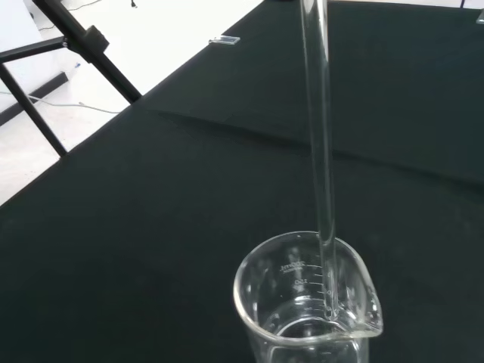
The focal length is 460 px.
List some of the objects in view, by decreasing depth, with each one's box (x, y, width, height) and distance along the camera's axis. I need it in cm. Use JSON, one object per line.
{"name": "black tripod", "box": [0, 0, 141, 157], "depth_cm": 56.8}
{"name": "clear glass beaker", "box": [234, 231, 149, 132], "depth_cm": 27.6}

